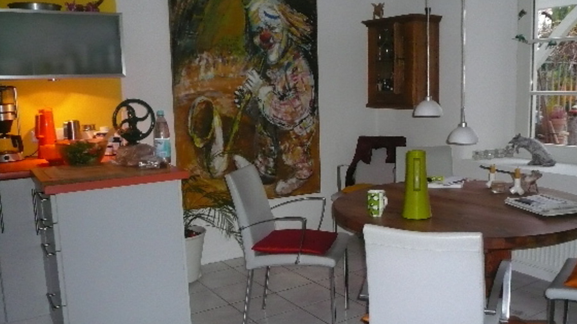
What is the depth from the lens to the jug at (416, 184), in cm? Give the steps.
Edges: (416, 149), (416, 220)
Actual size parallel to the image plane: about 29.8 cm
Size in the image = 220 - 149 = 71 px
Focal length: about 530 px
Depth = focal length * actual size / size in the image = 530 * 29.8 / 71 = 222.5 cm
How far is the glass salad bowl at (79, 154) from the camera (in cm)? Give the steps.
Edges: (58, 151), (105, 149)
Actual size parallel to the image plane: about 25.3 cm
Size in the image = sqrt((105 - 58)^2 + (151 - 149)^2) = 47 px
Depth = focal length * actual size / size in the image = 530 * 25.3 / 47 = 285.3 cm
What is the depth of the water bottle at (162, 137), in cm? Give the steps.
Edges: (162, 110), (166, 163)
Actual size parallel to the image plane: about 27.6 cm
Size in the image = sqrt((166 - 162)^2 + (163 - 110)^2) = 53 px
Depth = focal length * actual size / size in the image = 530 * 27.6 / 53 = 276.0 cm
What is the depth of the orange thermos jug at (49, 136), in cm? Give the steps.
Edges: (41, 109), (51, 163)
Actual size parallel to the image plane: about 33.6 cm
Size in the image = sqrt((51 - 41)^2 + (163 - 109)^2) = 55 px
Depth = focal length * actual size / size in the image = 530 * 33.6 / 55 = 323.8 cm
